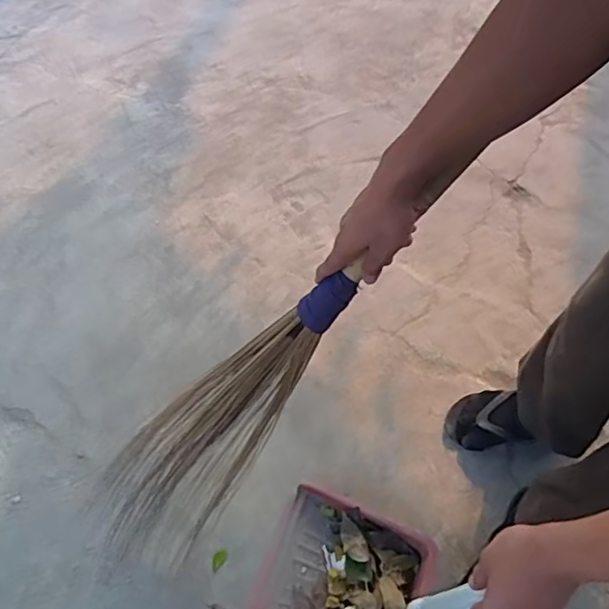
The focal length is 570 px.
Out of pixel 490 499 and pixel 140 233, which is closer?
pixel 490 499

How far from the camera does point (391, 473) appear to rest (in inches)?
42.18

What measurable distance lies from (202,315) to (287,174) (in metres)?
0.463

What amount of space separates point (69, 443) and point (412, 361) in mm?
702

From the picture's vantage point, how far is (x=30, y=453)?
1.088m

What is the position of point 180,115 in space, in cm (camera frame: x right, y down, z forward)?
(-33.9, -51.8, 155.7)

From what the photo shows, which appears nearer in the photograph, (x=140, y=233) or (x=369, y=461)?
(x=369, y=461)

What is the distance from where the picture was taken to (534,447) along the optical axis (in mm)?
1081

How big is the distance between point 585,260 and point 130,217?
1088 mm

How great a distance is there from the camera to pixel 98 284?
1.247 m

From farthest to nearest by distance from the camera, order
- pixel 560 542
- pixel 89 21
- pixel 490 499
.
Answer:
1. pixel 89 21
2. pixel 490 499
3. pixel 560 542

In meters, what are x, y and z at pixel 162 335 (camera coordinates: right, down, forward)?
(-0.301, 0.066, 1.209)

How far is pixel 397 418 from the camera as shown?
1133 millimetres

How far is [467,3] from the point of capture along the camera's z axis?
1.845 metres

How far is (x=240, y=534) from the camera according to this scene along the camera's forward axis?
1.007m

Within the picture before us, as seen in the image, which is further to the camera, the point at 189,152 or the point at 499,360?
the point at 189,152

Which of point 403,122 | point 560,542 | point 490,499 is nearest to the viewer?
point 560,542

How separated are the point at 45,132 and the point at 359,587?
4.381 feet

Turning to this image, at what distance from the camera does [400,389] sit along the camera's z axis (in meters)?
1.168

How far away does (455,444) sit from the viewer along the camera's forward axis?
109.5cm

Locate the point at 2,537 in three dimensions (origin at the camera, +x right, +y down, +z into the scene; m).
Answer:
(-0.533, 0.412, 1.006)

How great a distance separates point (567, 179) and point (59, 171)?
4.239 ft

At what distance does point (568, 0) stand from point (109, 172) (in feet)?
4.125
